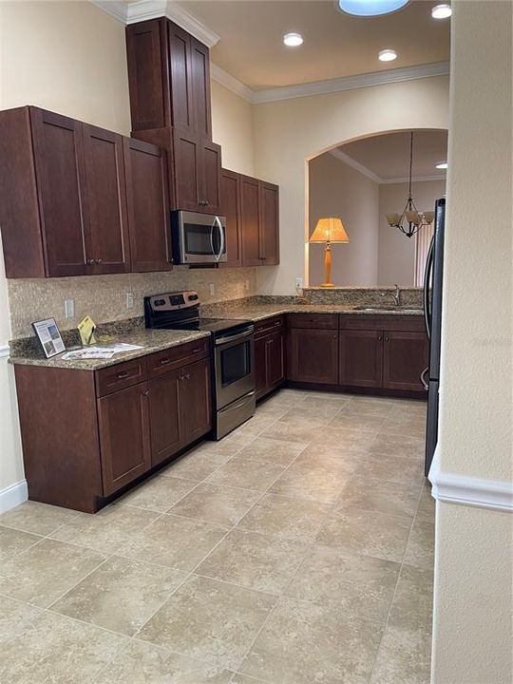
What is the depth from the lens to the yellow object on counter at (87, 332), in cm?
334.6
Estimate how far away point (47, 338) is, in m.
3.045
